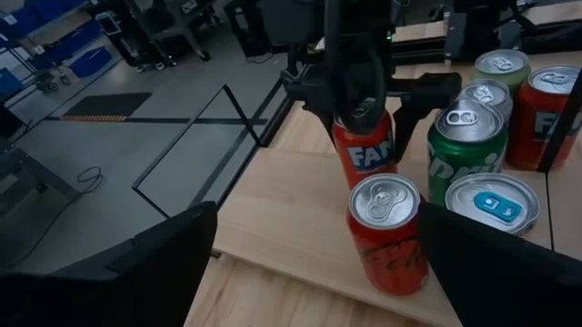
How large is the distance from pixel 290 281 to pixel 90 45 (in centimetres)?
532.8

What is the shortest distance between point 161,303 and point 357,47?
0.760ft

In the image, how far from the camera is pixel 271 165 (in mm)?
491

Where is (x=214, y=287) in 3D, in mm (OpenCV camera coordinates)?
(-113, 174, 419)

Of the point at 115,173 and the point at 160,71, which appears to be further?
the point at 160,71

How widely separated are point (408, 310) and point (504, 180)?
0.158 metres

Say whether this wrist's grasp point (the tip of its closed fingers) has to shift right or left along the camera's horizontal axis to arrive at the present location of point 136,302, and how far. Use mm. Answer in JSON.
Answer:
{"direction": "left", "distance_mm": 43}

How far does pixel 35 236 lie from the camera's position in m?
2.107

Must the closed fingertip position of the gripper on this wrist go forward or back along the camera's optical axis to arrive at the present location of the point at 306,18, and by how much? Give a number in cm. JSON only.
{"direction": "forward", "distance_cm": 10.8}

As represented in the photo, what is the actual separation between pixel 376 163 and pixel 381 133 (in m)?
0.037

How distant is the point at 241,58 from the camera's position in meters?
3.101

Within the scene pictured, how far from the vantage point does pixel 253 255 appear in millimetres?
384

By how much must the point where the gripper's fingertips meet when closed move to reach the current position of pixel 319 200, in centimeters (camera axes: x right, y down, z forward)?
(2.7, 2.9, 30.2)

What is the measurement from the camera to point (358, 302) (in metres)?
0.344

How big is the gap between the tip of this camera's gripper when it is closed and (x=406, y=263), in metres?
0.169

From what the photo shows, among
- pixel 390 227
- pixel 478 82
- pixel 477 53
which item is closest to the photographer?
pixel 390 227

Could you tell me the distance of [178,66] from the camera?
11.564 ft

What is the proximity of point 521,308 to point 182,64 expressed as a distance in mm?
3977

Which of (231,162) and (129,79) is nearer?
(231,162)

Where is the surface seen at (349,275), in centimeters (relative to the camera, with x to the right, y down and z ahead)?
(6.3, 12.2, 32.7)

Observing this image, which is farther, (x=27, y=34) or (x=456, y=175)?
(x=27, y=34)

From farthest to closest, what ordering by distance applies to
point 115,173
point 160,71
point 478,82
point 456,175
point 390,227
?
point 160,71 → point 115,173 → point 478,82 → point 456,175 → point 390,227

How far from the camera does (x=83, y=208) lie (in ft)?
7.080

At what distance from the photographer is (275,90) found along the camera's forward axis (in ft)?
7.923

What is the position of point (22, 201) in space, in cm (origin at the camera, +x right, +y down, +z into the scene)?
(-234.0, 30.3, 251.8)

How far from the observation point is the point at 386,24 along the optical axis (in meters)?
0.261

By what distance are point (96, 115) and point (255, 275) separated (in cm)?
369.5
